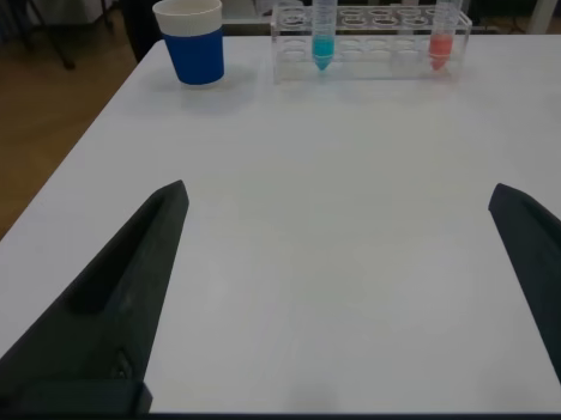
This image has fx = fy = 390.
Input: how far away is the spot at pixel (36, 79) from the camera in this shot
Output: 228.3 cm.
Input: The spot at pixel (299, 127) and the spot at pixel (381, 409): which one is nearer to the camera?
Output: The spot at pixel (381, 409).
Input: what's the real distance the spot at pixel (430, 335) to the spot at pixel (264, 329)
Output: 10.5 cm.
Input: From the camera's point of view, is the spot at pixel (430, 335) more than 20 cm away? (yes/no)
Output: Yes.
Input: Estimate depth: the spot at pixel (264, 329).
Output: 24.8 cm.
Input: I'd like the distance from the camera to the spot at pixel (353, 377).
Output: 22.1 cm.
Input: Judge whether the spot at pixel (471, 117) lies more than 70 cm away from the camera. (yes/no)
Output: No.
